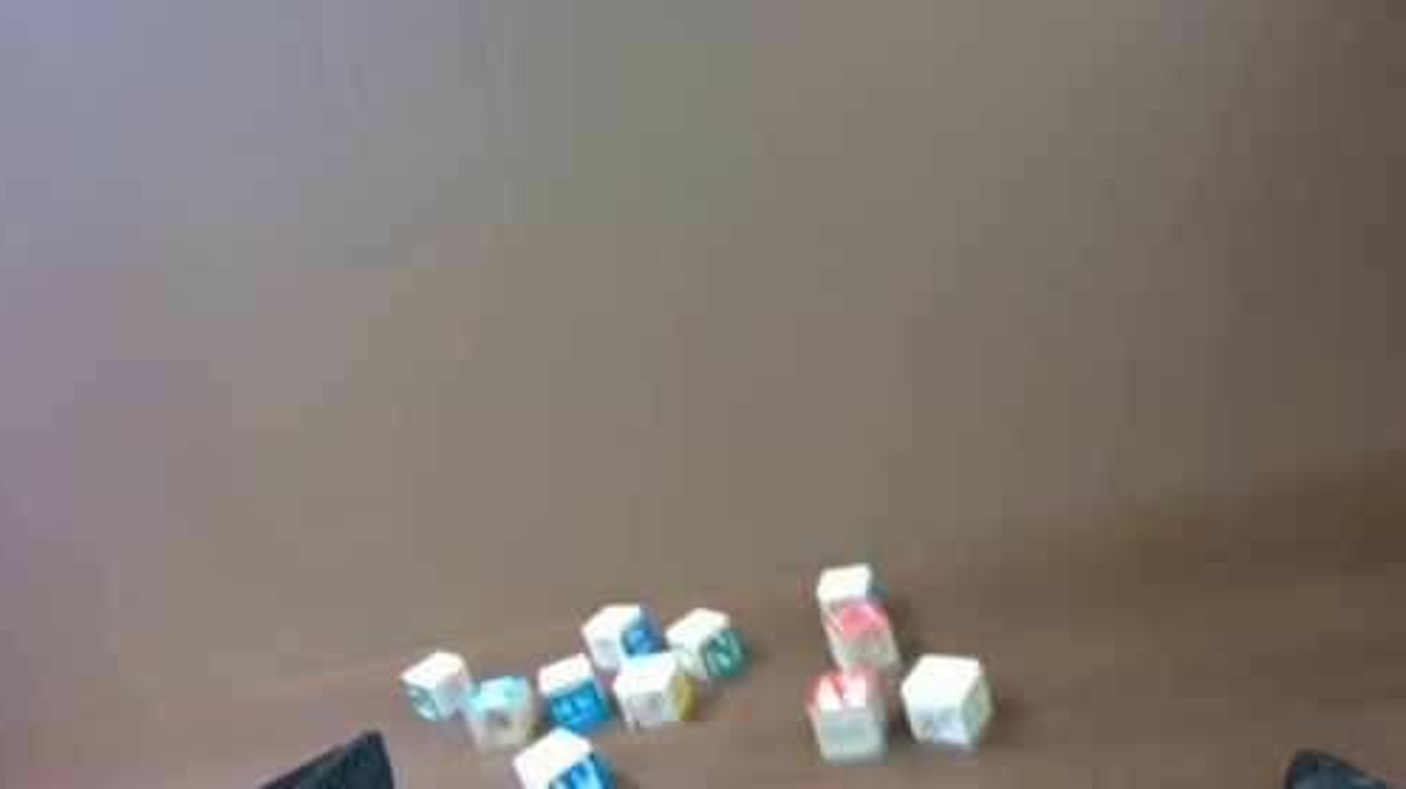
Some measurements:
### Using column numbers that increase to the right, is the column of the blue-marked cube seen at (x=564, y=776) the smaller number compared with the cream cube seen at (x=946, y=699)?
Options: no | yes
yes

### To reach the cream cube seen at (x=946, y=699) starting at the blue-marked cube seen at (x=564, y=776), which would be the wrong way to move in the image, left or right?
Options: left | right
left

